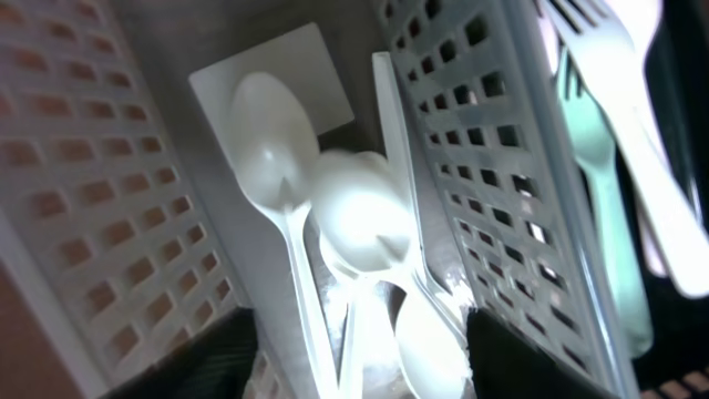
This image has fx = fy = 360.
Input: Operator question: is the fork seen at (589, 133) on the right of the gripper?
Output: Yes.
Input: Please find the distance between the spoon seen at (271, 143) and the gripper's fingertips.
Output: 89 millimetres.
Input: In the image, to point at the fork seen at (589, 133), up or down for the end effector?
Output: Up.
Input: In the direction the gripper is pointing, how far off is the fork seen at (589, 133)?
Output: 87 millimetres.
